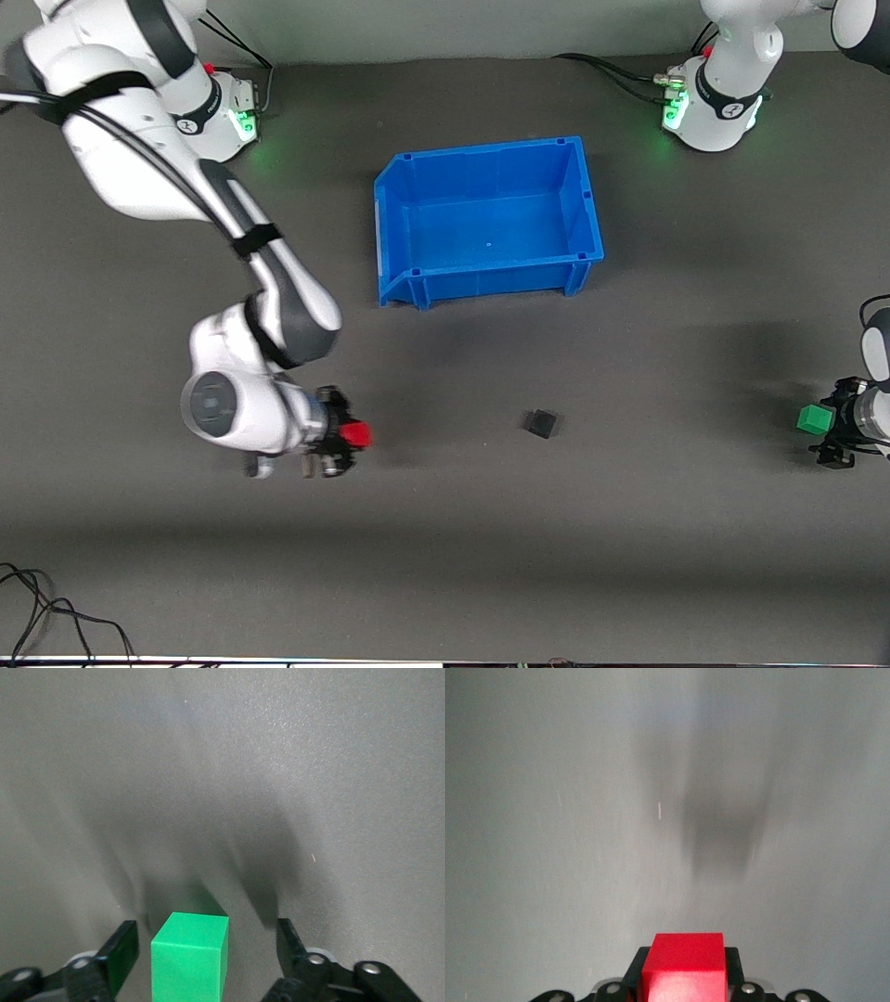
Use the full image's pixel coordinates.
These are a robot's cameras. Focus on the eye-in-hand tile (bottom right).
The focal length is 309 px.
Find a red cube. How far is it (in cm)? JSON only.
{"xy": [684, 994], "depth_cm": 12.9}
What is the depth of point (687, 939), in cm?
15.1
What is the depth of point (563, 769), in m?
0.187
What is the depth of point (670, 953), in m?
0.140
